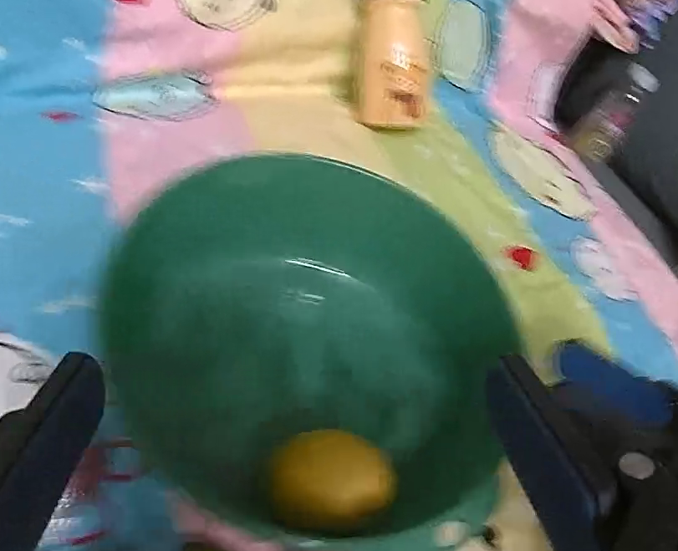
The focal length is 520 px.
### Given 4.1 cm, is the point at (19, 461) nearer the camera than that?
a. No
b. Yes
a

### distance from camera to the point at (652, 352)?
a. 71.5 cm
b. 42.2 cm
b

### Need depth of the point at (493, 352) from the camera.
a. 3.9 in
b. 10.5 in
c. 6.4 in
b

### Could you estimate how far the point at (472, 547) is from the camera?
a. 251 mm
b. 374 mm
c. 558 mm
a

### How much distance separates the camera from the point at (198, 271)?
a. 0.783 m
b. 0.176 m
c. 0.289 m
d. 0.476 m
c

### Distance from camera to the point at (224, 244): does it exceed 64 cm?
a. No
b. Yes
a

